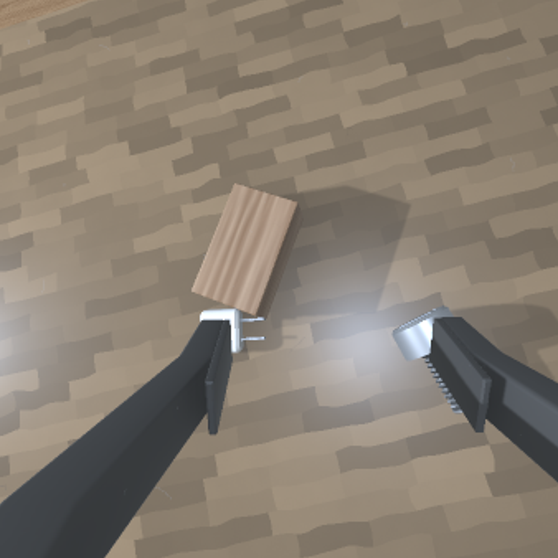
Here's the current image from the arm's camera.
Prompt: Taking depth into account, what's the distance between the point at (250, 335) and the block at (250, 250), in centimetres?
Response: I get 6.6 centimetres.

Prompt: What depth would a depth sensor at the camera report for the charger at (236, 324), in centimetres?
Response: The depth is 27.4 centimetres.

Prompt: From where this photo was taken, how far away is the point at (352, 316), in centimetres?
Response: It's 27.8 centimetres away.

